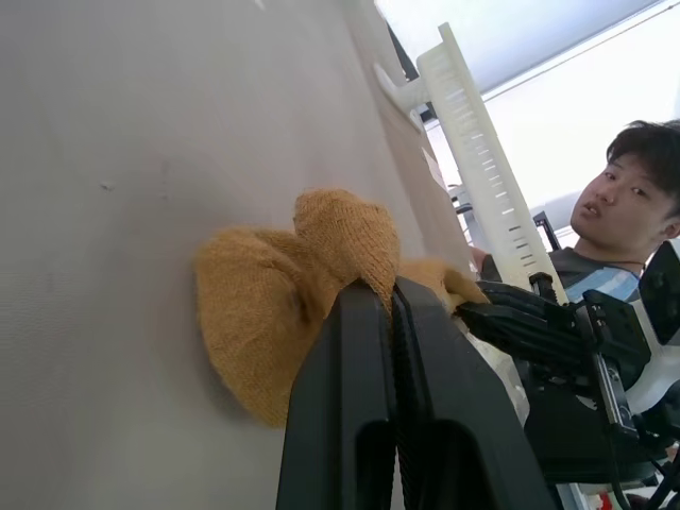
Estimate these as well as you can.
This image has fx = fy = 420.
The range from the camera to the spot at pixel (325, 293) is 114 mm.
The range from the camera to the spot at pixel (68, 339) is 93 mm.
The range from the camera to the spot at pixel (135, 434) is 97 mm.
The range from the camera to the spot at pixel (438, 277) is 181 mm.
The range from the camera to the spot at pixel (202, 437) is 111 mm.
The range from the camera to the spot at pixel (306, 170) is 236 mm.
